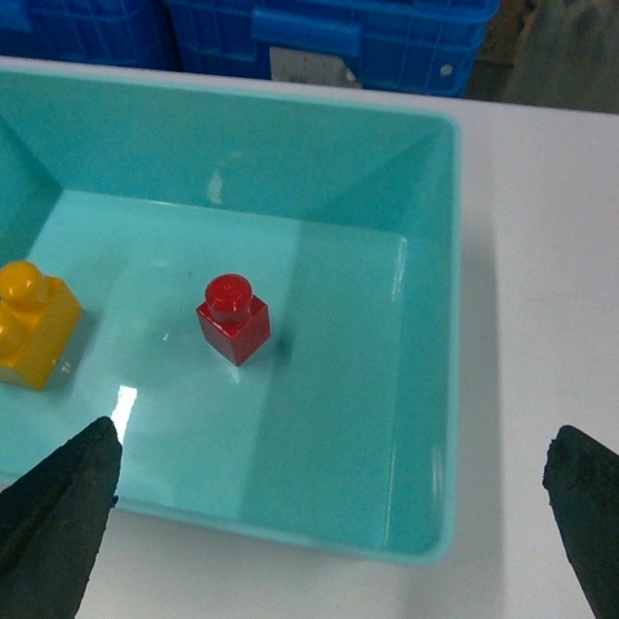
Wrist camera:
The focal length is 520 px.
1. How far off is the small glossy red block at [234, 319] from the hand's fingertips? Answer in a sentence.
The small glossy red block at [234, 319] sits 7 inches from the gripper's fingertips.
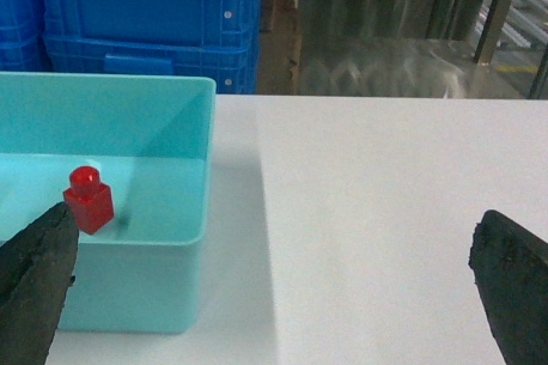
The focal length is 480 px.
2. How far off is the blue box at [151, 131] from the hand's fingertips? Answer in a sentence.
The blue box at [151, 131] sits 17 inches from the gripper's fingertips.
